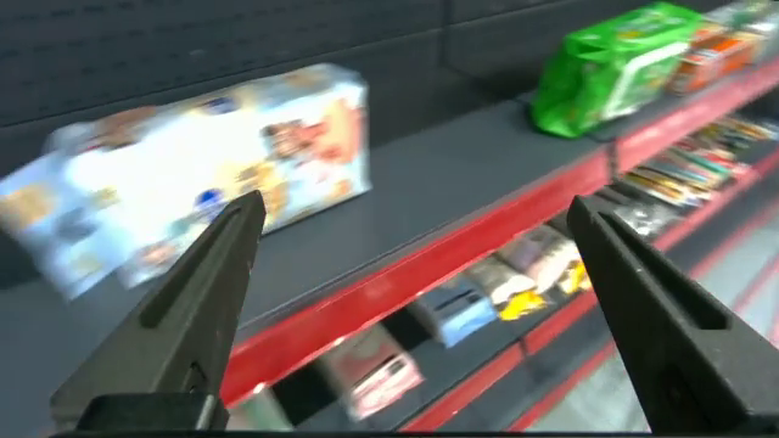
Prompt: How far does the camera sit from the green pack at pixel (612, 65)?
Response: 40.0 centimeters

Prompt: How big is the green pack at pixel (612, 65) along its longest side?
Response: 19.4 centimeters

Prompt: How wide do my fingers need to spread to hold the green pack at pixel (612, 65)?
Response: 10.9 centimeters

